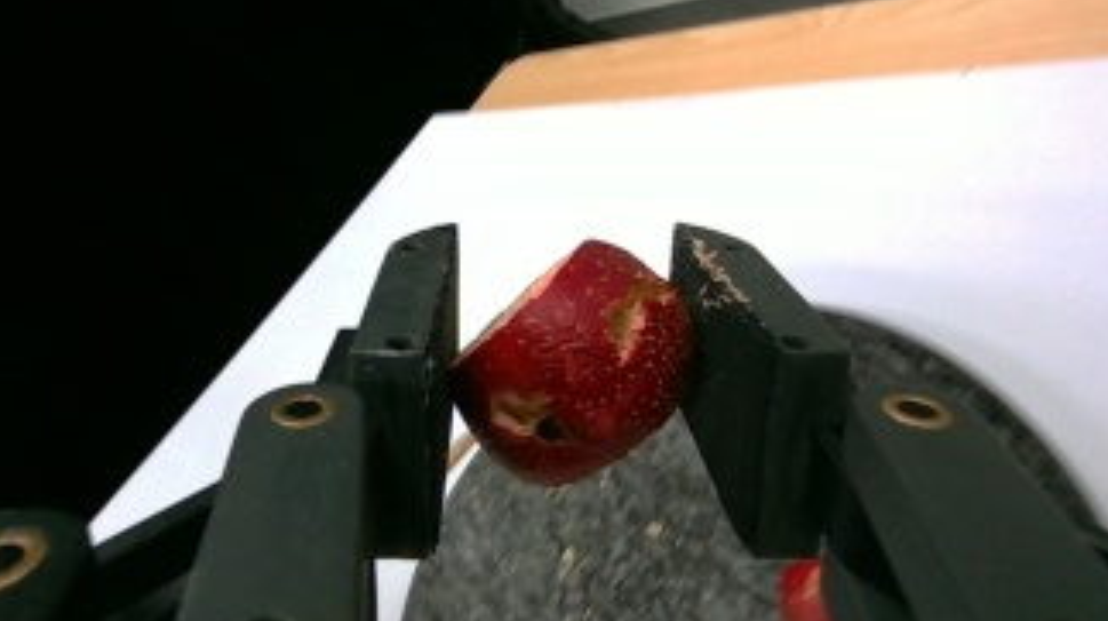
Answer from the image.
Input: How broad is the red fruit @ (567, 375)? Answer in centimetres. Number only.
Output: 2.9
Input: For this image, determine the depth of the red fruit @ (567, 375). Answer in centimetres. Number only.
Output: 8.3
